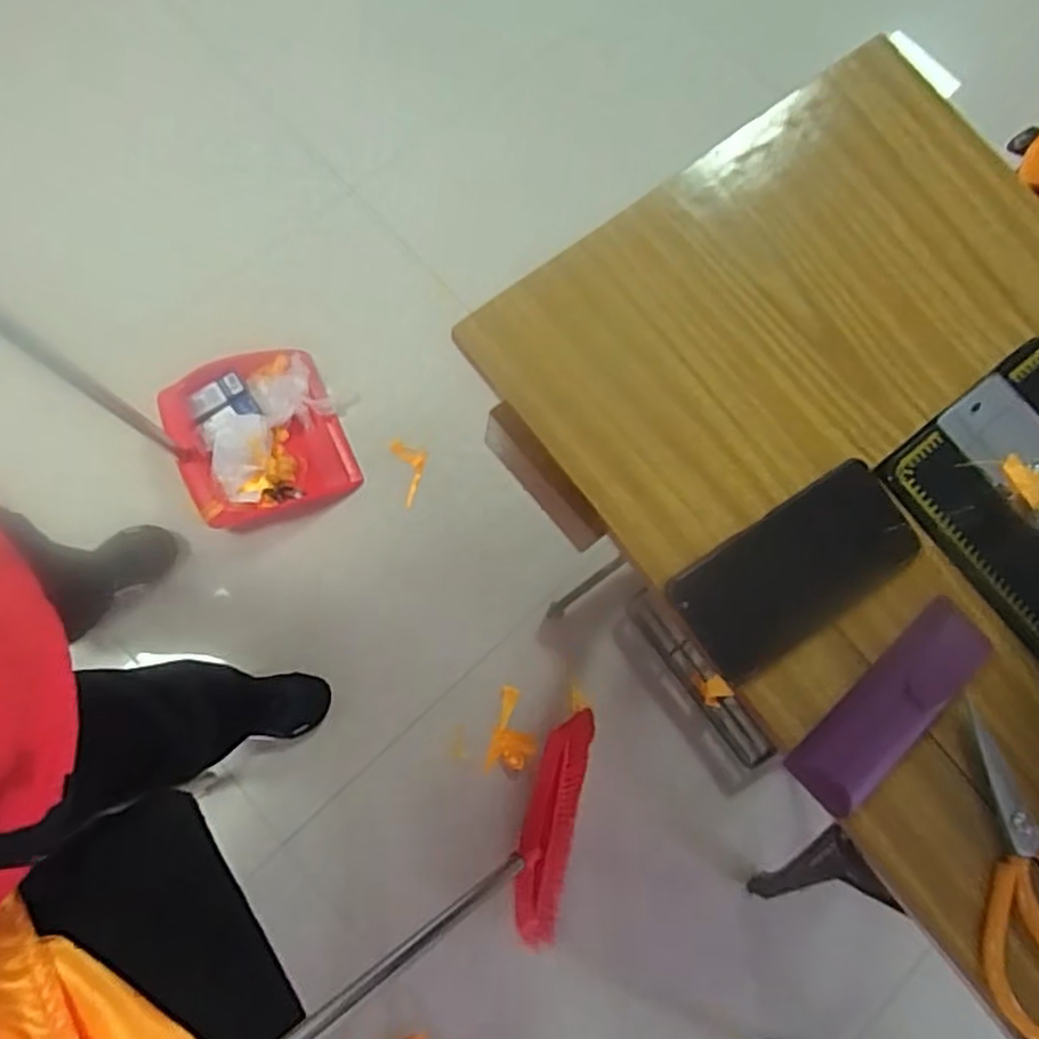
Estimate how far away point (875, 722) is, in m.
0.430
